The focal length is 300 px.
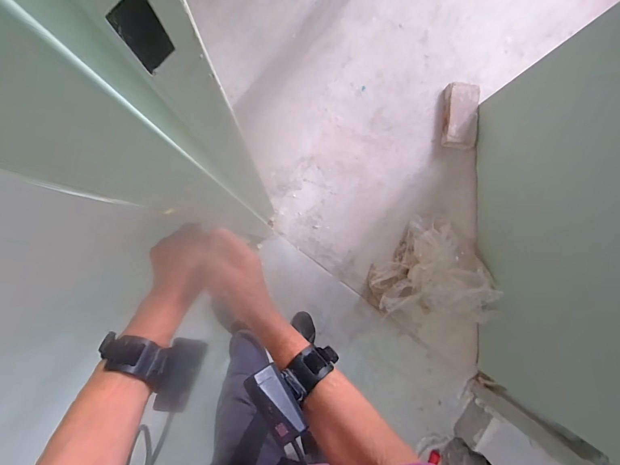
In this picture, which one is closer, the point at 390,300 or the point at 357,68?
the point at 390,300

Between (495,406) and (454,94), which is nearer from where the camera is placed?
(495,406)

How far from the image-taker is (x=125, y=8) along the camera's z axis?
118 mm

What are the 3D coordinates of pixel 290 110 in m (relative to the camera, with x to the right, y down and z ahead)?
(-0.067, -0.426, 1.064)

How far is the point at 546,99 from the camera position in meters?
0.81

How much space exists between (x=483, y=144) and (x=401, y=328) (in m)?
0.74

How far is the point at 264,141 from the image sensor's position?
1.05 meters

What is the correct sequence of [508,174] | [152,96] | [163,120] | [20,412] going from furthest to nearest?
1. [508,174]
2. [20,412]
3. [163,120]
4. [152,96]

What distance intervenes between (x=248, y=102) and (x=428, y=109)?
27.91 inches

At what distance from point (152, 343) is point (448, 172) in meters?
1.19

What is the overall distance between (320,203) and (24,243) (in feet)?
2.90

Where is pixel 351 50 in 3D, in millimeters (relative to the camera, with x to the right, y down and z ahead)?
(156, -679, 1138)

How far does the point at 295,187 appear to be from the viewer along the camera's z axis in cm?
113.8

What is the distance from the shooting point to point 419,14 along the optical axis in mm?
1178

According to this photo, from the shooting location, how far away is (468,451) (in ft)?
3.35

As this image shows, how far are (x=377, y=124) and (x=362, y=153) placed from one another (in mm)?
130

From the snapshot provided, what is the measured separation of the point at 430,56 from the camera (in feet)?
3.89

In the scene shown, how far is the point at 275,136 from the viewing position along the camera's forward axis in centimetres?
106.5

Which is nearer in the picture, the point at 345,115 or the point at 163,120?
the point at 163,120

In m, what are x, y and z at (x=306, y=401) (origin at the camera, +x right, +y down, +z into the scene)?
(-0.003, 0.173, 0.311)

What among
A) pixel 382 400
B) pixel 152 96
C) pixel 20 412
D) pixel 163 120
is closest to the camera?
pixel 152 96

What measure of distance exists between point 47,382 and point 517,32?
167.6cm

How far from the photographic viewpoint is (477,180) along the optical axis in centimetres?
114.5
